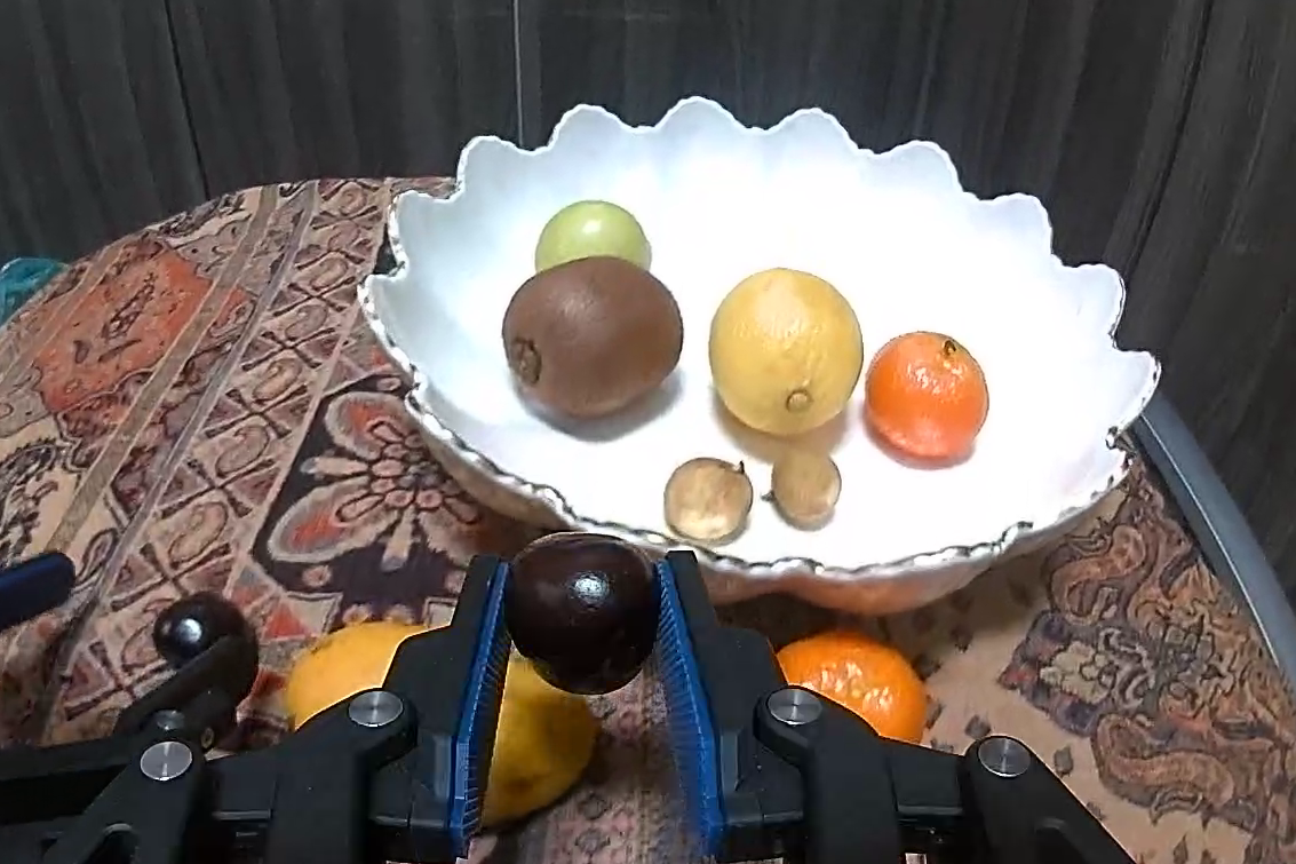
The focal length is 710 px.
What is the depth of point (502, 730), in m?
0.143
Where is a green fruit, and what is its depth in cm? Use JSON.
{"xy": [591, 235], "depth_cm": 27.3}
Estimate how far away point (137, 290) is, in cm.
33.4
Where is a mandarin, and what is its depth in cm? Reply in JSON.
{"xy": [927, 395], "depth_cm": 21.7}
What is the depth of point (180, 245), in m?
0.368
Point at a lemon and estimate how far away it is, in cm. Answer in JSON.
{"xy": [782, 347], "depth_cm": 21.2}
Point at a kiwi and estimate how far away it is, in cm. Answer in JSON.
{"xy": [591, 335], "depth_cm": 22.6}
